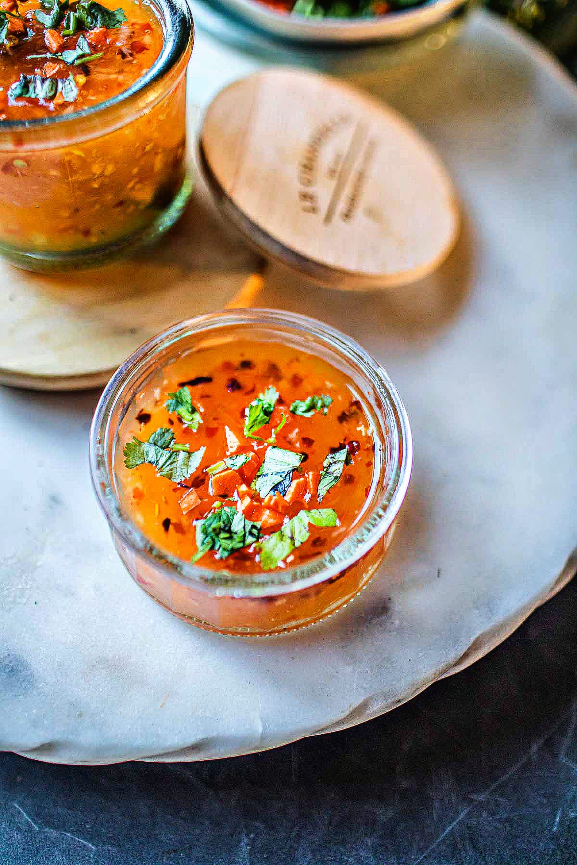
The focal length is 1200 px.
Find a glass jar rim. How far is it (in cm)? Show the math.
Location: (260, 578)
Endpoints: (92, 438), (406, 484)
Apparent span = √((406 - 92)² + (484 - 438)²) = 317 px
Physical span ≈ 7.6 cm
Depth = focal length · physical span / apparent span = 1200 · 7.6 / 317 = 28.8 cm
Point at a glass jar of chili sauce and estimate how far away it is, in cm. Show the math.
Location: (251, 468)
Endpoints: (228, 312), (274, 631)
Apparent span = √((274 - 228)² + (631 - 312)²) = 322 px
Physical span ≈ 7.9 cm
Depth = focal length · physical span / apparent span = 1200 · 7.9 / 322 = 29.4 cm
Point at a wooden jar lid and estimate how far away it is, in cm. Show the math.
Location: (328, 179)
Endpoints: (210, 105), (445, 255)
Apparent span = √((445 - 210)² + (255 - 105)²) = 279 px
Physical span ≈ 8.2 cm
Depth = focal length · physical span / apparent span = 1200 · 8.2 / 279 = 35.3 cm
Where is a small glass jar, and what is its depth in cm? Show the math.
Location: (256, 587)
Endpoints: (238, 312), (269, 634)
Apparent span = √((269 - 238)² + (634 - 312)²) = 323 px
Physical span ≈ 7.9 cm
Depth = focal length · physical span / apparent span = 1200 · 7.9 / 323 = 29.3 cm
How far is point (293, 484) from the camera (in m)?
0.29
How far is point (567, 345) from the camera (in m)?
0.35
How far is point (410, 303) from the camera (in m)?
0.36
